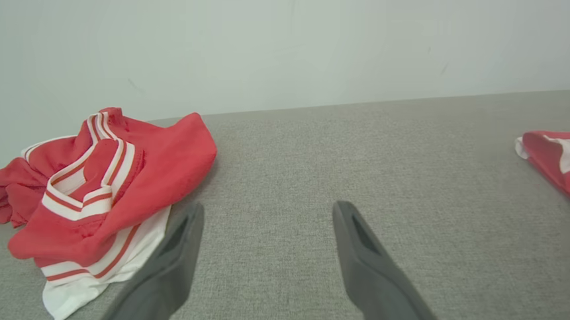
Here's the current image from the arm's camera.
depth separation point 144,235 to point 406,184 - 4.1cm
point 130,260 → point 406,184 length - 22.9cm
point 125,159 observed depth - 28.2cm
